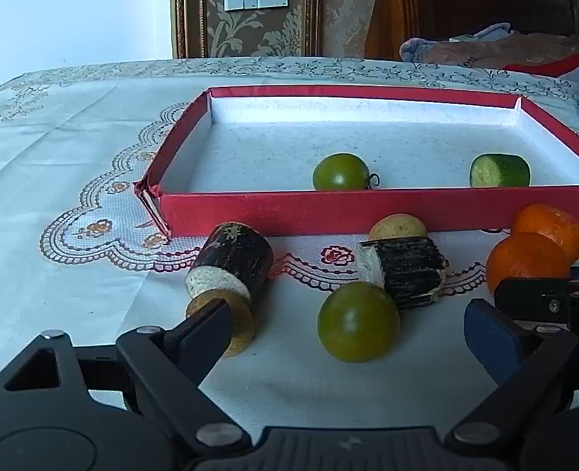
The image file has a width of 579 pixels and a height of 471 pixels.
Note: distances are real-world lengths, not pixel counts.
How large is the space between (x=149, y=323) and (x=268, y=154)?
190mm

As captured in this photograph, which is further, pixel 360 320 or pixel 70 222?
pixel 70 222

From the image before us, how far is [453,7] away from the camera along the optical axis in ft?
4.17

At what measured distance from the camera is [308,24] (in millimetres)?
1056

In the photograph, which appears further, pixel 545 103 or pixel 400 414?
pixel 545 103

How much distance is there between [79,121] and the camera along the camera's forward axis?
42.8 centimetres

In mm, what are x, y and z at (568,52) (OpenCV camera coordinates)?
(1120, -737, 1407)

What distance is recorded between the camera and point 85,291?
21.6cm

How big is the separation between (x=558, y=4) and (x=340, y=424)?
2.65 m

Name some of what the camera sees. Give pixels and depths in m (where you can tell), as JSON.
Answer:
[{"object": "small brown fruit", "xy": [237, 326]}, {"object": "green fruit", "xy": [358, 321], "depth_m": 0.169}]

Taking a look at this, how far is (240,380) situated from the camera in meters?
0.17

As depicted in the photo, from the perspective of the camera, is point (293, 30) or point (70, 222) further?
point (293, 30)

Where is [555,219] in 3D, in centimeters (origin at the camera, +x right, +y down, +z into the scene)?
(14.6, -0.7, 21.1)

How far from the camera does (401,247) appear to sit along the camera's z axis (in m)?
0.19

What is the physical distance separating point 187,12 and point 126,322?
83.4 cm

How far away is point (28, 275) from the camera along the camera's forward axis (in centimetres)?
22.5

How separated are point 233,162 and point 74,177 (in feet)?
0.43

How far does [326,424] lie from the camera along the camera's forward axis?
15.5 cm
